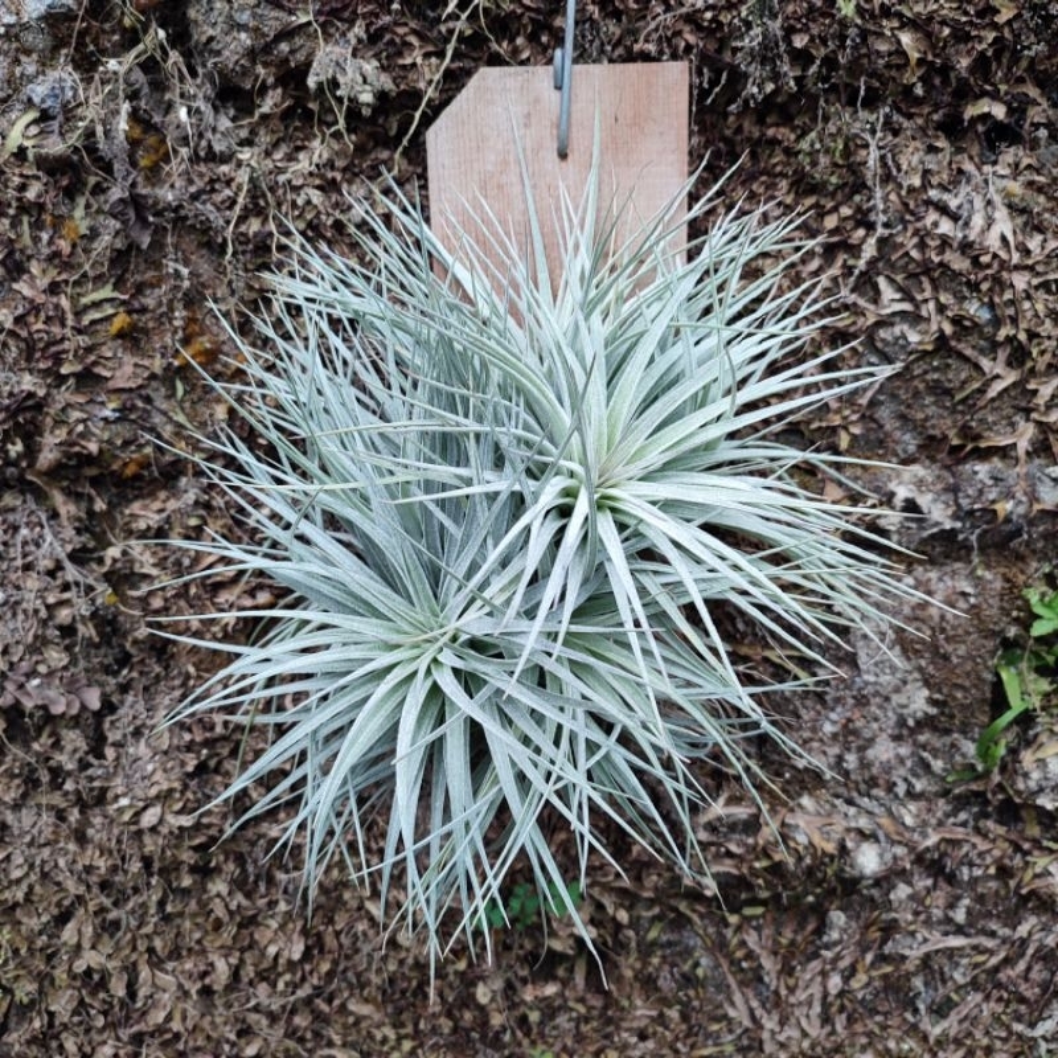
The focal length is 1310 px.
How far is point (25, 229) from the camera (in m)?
0.47
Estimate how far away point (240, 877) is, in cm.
49.7
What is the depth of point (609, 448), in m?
0.40
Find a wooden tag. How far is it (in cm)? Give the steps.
Pixel: (534, 126)
Endpoints: (429, 171), (685, 126)
Size in the image = √((685 - 429)² + (171 - 126)²) = 260 px
Real size ≈ 9.1 cm
Distance = focal length · real size / size in the image = 1310 · 9.1 / 260 = 45.9 cm
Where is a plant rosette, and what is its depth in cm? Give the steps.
Pixel: (527, 546)
Endpoints: (310, 895), (722, 181)
Size in the image = √((722 - 310)² + (895 - 181)²) = 824 px
Real size ≈ 25.8 cm
Distance = focal length · real size / size in the image = 1310 · 25.8 / 824 = 41.0 cm
